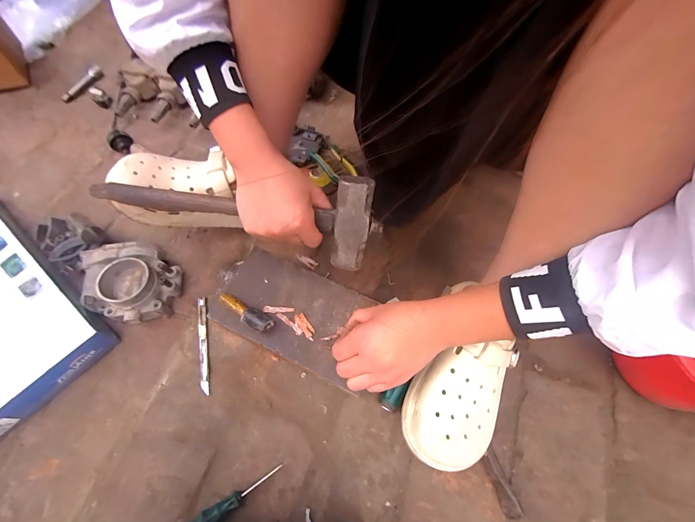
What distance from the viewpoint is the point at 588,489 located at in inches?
15.05

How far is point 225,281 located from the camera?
0.50 m

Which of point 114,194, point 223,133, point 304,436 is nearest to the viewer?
point 223,133

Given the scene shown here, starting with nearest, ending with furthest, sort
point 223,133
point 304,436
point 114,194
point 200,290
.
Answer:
point 223,133, point 114,194, point 304,436, point 200,290

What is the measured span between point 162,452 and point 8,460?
0.584 ft

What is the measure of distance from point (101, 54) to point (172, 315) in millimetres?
772

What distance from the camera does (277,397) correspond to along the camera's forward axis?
423mm

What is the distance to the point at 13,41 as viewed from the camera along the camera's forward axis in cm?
67.1

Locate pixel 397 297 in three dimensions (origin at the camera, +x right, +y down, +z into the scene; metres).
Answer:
(0.081, 0.059, 0.497)

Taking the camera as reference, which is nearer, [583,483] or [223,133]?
[223,133]

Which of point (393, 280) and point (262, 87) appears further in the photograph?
point (393, 280)

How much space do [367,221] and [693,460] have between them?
514 mm

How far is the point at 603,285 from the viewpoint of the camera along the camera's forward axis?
218mm

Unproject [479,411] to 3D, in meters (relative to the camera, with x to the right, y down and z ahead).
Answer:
(0.150, 0.172, 0.352)

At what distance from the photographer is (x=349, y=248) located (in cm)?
36.7

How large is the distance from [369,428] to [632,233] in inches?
13.98

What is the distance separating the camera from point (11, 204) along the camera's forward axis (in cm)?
52.0

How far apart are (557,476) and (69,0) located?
1.38 metres

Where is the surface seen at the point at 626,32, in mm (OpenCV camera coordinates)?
(158, -129, 175)

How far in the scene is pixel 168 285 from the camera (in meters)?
0.44

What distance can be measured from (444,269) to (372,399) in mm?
237

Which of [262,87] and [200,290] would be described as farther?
[200,290]

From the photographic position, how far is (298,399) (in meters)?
0.42
